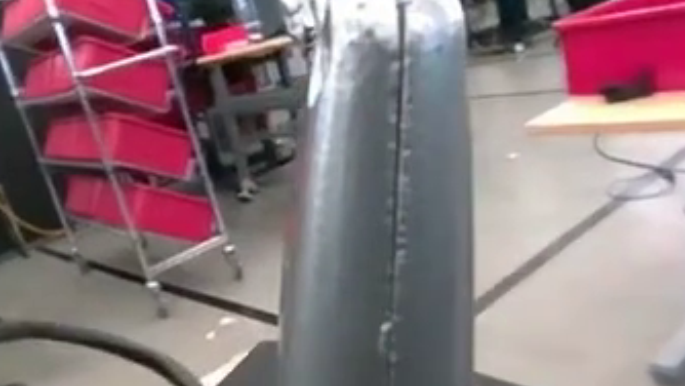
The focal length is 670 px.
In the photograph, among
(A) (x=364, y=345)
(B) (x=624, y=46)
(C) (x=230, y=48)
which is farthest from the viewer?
(C) (x=230, y=48)

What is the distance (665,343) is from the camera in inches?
75.89

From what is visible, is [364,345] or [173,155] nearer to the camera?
[364,345]

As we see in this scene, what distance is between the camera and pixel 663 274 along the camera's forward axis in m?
2.30

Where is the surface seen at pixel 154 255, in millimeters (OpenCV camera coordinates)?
(-951, 316, 3257)

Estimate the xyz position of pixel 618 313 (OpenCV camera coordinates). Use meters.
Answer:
(0.844, 0.377, 2.130)

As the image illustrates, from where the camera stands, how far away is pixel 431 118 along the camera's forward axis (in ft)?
0.23

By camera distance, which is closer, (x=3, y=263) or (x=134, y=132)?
(x=134, y=132)

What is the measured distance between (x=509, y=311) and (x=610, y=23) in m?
0.97

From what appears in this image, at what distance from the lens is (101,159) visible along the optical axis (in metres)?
2.85

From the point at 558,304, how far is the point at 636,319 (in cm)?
24.7

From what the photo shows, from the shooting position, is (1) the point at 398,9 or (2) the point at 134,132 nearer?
(1) the point at 398,9

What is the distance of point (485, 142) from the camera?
430.6 centimetres

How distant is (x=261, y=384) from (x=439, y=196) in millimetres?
35

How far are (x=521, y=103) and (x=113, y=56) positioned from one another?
10.509 feet

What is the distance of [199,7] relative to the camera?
14.174 feet

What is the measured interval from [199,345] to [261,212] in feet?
4.99

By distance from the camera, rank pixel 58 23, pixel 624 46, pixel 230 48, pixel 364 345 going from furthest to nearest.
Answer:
pixel 230 48 → pixel 58 23 → pixel 624 46 → pixel 364 345

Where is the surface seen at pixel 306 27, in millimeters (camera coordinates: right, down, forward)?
(-194, -821, 3422)

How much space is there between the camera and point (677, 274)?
228.1cm

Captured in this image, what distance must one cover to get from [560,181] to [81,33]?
7.618 feet

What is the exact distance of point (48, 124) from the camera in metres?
3.41

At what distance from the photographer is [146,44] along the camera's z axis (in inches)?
112.68
